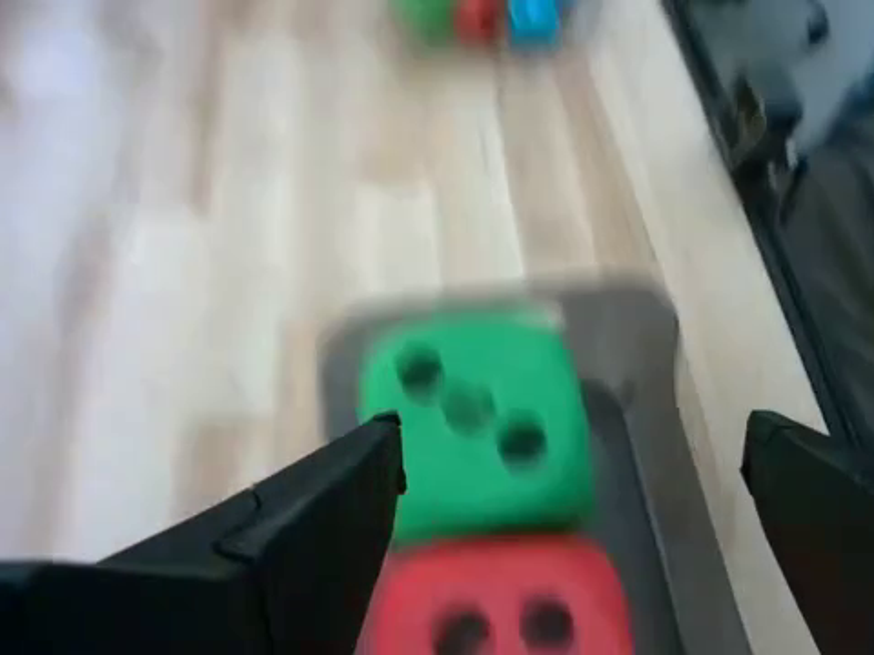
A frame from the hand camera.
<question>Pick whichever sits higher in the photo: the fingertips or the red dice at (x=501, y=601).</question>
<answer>the fingertips</answer>
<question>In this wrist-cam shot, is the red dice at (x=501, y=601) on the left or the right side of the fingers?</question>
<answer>left</answer>
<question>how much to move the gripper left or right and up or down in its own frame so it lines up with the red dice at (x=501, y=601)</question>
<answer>17 millimetres left, 82 millimetres down</answer>
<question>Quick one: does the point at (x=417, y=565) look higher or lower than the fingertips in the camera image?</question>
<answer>lower</answer>
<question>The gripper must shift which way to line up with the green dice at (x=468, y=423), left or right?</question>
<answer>left</answer>
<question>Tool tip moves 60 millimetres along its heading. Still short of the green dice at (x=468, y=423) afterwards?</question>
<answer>yes</answer>
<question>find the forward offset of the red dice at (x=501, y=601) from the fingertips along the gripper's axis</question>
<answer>43 millimetres</answer>
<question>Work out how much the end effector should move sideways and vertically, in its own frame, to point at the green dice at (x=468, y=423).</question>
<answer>29 millimetres left, 41 millimetres down</answer>
